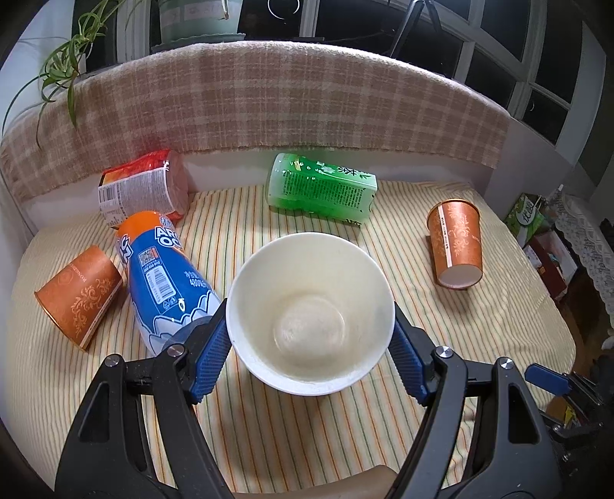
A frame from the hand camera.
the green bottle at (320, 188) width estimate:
2 inches.
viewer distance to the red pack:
8 inches.
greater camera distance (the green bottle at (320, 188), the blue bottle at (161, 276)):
The green bottle.
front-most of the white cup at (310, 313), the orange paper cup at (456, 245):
The white cup.
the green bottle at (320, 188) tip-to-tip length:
5 inches.
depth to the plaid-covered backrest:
9 inches.
